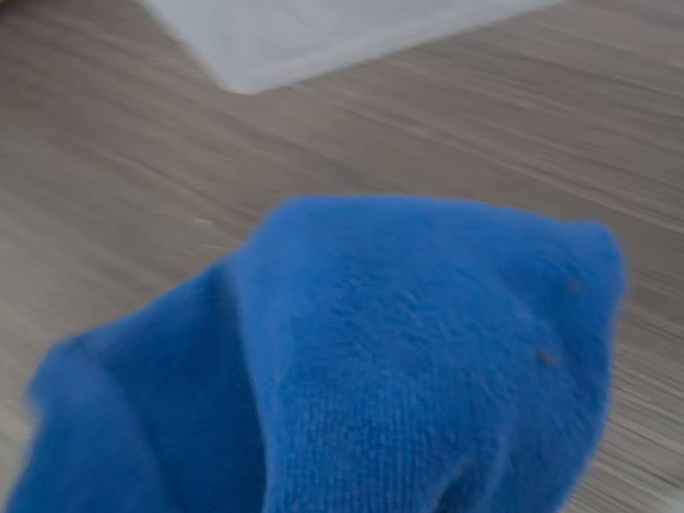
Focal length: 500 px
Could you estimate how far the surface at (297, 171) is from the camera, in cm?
approximately 24.3 cm
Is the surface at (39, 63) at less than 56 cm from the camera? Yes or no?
yes
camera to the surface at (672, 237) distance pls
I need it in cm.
approximately 19.4 cm
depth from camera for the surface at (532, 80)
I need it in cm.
approximately 22.0 cm
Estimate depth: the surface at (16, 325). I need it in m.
approximately 0.273 m
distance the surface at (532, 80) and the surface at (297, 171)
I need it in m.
approximately 0.113 m
